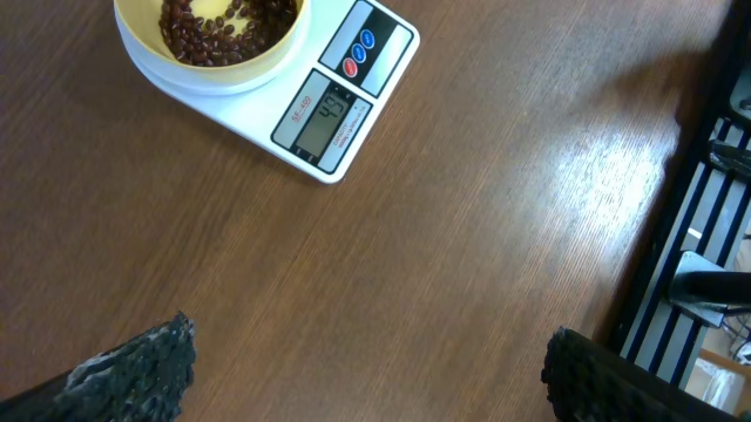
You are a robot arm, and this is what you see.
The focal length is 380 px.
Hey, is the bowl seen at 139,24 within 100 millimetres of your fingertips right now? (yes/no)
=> No.
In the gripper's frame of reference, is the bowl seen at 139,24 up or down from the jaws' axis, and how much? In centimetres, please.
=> 7 up
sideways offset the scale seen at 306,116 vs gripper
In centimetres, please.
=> 5 to the left
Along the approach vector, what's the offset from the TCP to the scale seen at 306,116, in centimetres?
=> 23
